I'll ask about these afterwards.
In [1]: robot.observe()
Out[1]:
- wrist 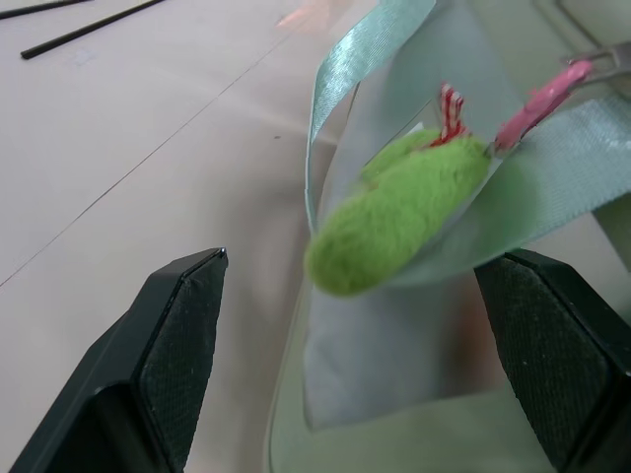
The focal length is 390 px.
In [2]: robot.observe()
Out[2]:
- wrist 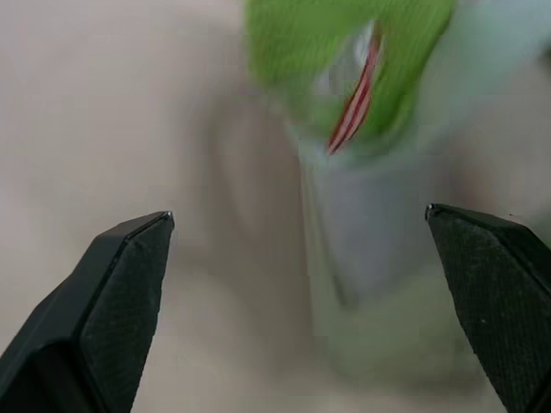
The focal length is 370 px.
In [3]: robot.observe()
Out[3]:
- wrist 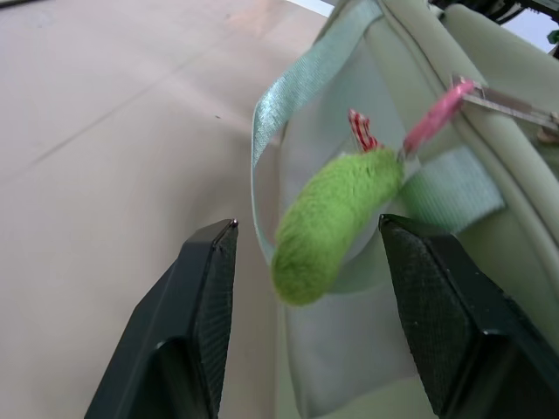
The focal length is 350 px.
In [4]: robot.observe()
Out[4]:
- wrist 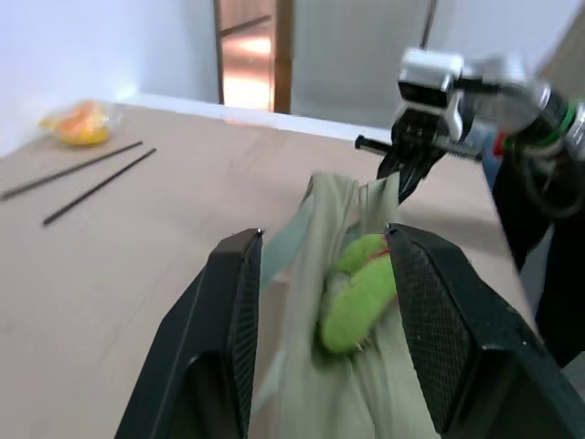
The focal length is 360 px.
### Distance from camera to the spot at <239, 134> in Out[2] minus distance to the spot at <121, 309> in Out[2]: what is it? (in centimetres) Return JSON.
{"estimate_cm": 16.7}

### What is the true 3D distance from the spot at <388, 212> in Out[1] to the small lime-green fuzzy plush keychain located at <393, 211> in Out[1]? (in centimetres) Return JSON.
{"estimate_cm": 0.1}

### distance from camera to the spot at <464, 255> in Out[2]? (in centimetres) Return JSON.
{"estimate_cm": 8.6}

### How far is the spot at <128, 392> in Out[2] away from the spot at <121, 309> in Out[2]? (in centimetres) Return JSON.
{"estimate_cm": 1.6}

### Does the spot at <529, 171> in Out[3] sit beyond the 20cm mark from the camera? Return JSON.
{"estimate": false}

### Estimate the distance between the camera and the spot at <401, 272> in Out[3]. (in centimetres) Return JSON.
{"estimate_cm": 8.6}

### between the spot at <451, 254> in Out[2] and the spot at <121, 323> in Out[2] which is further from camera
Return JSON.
{"estimate": "spot at <451, 254> in Out[2]"}

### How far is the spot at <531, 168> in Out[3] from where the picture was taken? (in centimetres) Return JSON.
{"estimate_cm": 7.5}

